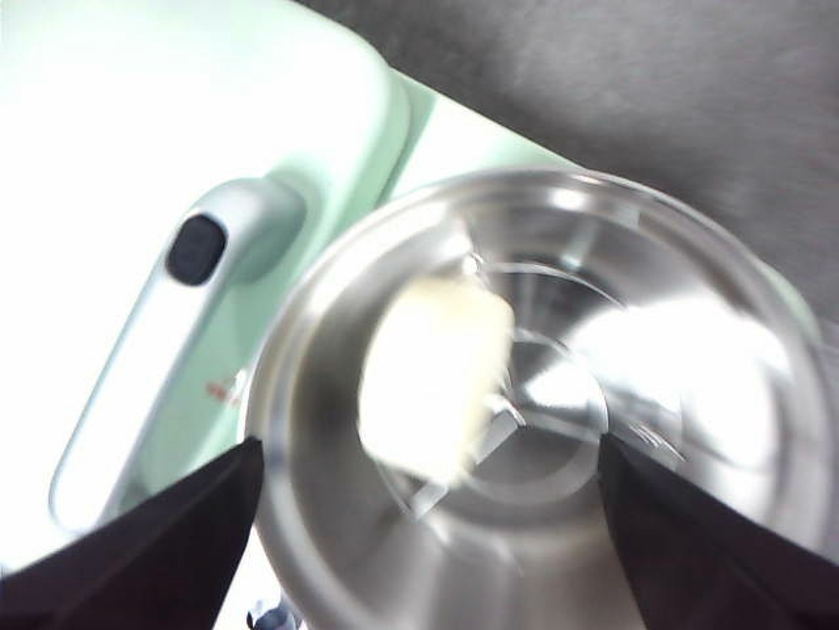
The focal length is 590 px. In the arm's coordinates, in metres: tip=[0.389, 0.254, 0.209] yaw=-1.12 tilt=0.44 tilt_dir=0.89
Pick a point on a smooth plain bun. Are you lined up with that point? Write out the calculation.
Smooth plain bun: at (433, 374)
Where the gripper would land: (469, 415)
Gap right in the picture ≈ -0.010 m
Gap up in the picture ≈ 0.012 m
Picture right, in the arm's axes = (cos(yaw), sin(yaw)) = (cos(-1.12), sin(-1.12)) = (0.436, -0.900)
Picture up, in the arm's axes = (-sin(yaw), cos(yaw)) = (0.900, 0.436)
Move = gap right × picture right + gap up × picture up = -0.010 × (0.436, -0.900) + 0.012 × (0.900, 0.436) = (0.006, 0.014) m
New position = tip + move = (0.389, 0.254) + (0.006, 0.014) = (0.395, 0.268) m
Distance to move = √(0.006² + 0.014²) = 0.015 m
Lined up (within 0.02 m)? 0.015 < 0.02, so yes
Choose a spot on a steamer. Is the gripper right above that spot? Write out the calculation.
Steamer: at (525, 408)
Where the gripper would land: (469, 415)
Gap right in the picture ≈ 0.016 m
Gap up in the picture ≈ -0.001 m
Picture right, in the arm's axes = (cos(yaw), sin(yaw)) = (cos(-1.12), sin(-1.12)) = (0.436, -0.900)
Picture up, in the arm's axes = (-sin(yaw), cos(yaw)) = (0.900, 0.436)
Move = gap right × picture right + gap up × picture up = 0.016 × (0.436, -0.900) + (-0.001) × (0.900, 0.436) = (0.006, -0.015) m
New position = tip + move = (0.389, 0.254) + (0.006, -0.015) = (0.395, 0.239) m
Distance to move = √(0.006² + (-0.015)²) = 0.016 m
Lined up (within 0.02 m)? 0.016 < 0.02, so yes
